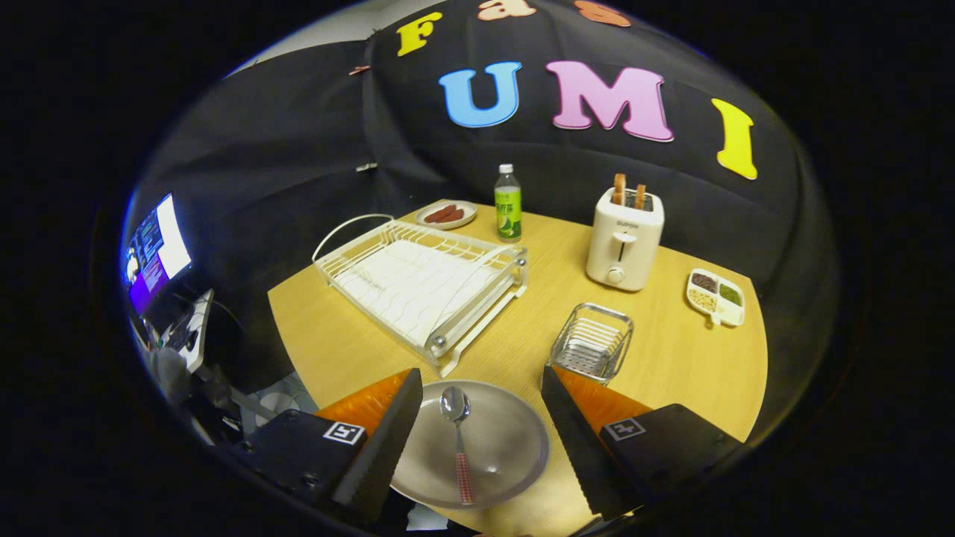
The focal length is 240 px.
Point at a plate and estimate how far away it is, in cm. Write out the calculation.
Pixel: (462, 203)
Endpoints: (415, 218), (476, 211)
Apparent size = sqrt((476 - 415)**2 + (218 - 211)**2) = 61 px
Physical size ~ 19.9 cm
Distance from the camera = focal length * physical size / apparent size = 240 * 19.9 / 61 = 78.3 cm
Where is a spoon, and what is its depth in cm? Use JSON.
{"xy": [456, 411], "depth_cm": 22.9}
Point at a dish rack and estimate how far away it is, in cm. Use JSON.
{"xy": [429, 278], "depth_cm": 47.6}
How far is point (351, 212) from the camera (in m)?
0.967
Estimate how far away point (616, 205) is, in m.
0.355
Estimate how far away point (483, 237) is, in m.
0.632
